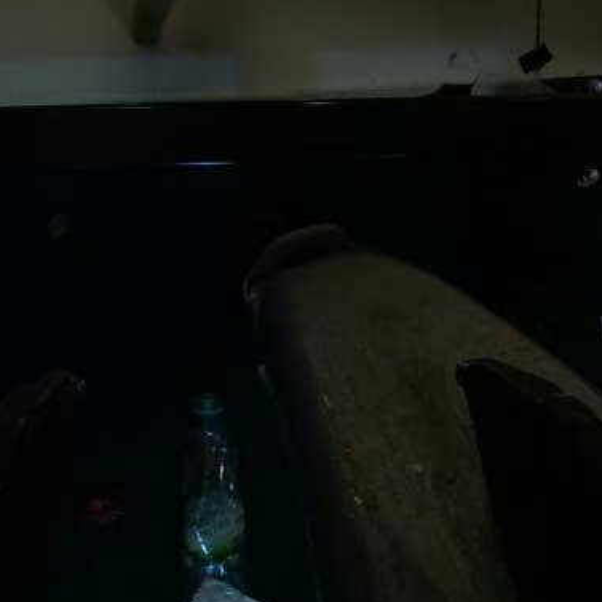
The bottle is at a depth of 54.0 cm.
The bottle has a width of 4.3 cm.
